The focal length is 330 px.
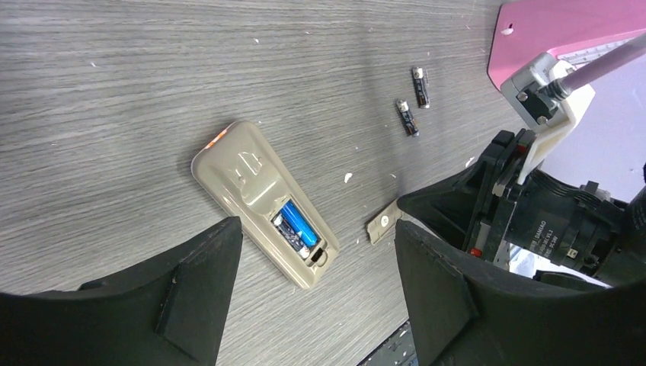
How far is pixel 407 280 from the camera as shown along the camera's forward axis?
124mm

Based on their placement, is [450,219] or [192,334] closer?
[192,334]

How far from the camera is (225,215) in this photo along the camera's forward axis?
8.49 inches

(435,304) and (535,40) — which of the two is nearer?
(435,304)

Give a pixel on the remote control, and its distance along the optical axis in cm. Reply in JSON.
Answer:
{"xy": [263, 202], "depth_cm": 21.0}

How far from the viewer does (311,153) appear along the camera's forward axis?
258 millimetres

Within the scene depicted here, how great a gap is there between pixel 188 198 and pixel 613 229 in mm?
268

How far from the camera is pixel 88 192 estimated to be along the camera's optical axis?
165 mm

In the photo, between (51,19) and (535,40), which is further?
(535,40)

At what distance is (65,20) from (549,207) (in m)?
0.302

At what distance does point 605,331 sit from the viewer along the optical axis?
0.143 feet

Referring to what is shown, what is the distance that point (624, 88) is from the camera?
531mm

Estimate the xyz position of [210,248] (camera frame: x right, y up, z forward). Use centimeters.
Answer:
(-3.7, -2.1, 10.9)

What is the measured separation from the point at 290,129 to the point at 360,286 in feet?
0.554

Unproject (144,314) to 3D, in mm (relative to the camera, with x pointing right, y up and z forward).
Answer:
(-38, -27, 69)

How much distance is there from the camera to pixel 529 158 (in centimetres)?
22.0

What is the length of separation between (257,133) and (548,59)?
7.23 inches

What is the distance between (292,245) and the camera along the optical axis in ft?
0.761
